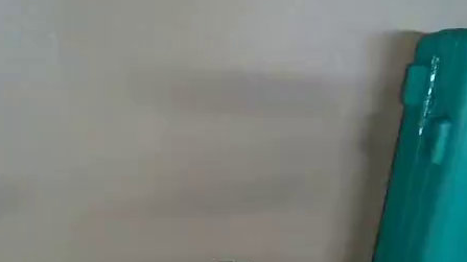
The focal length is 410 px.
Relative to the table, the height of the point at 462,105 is 2.7 inches.
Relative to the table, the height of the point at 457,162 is 2.8 inches.
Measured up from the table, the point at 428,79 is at 1.4 inches.
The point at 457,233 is 2.9 inches above the table.
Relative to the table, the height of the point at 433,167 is 2.2 inches.
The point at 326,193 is 0.0 inches above the table.
